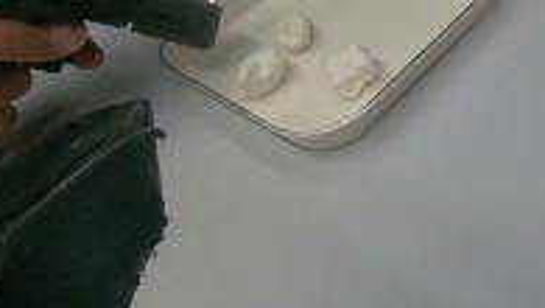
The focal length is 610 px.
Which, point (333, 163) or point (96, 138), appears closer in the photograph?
point (96, 138)

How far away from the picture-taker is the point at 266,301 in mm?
238

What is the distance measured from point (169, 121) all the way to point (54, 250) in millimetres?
265

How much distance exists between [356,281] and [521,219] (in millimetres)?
65

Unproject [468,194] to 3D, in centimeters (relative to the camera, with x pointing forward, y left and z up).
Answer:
(23.2, -7.7, -1.6)

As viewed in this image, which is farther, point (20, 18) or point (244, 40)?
point (244, 40)

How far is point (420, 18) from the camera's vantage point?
31.2cm

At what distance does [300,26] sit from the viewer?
323mm

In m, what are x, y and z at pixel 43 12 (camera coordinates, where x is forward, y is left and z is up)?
(0.288, 0.100, 0.064)

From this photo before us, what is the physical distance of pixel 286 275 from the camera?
0.792ft

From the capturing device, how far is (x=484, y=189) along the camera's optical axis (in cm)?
23.0

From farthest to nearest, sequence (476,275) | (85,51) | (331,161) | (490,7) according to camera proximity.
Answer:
(85,51) > (490,7) > (331,161) > (476,275)

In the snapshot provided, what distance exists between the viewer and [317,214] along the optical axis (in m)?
0.255

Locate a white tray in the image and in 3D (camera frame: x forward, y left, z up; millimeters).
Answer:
[462, 15], at (276, -91, 66)

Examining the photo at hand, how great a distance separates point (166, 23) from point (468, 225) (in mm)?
176

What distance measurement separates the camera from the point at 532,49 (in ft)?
0.880

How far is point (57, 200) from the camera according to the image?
7.1 centimetres

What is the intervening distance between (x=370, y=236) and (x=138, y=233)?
16.2 centimetres
